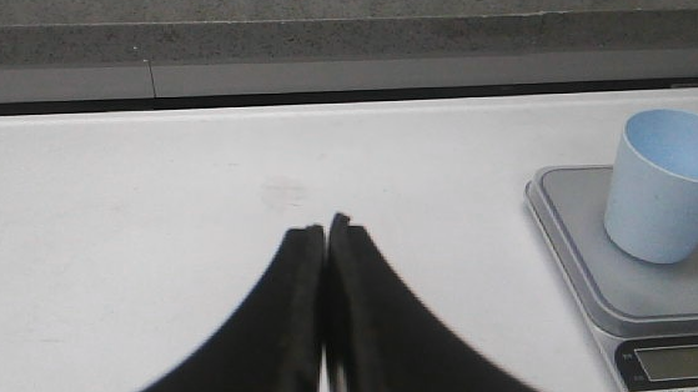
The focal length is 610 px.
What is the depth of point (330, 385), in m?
0.102
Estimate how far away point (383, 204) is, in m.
0.504
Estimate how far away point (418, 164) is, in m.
0.546
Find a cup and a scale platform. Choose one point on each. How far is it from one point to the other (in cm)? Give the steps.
Cup: pixel (666, 190), depth ≈ 36.8 cm
Scale platform: pixel (652, 315), depth ≈ 37.8 cm
Difference across the image ≈ 7.8 cm
Depth difference = 37.8 − 36.8 = 1.0 cm
Straight-line distance = √(difference across the image² + depth difference²) = √(7.8² + 1.0²) = 7.9 cm
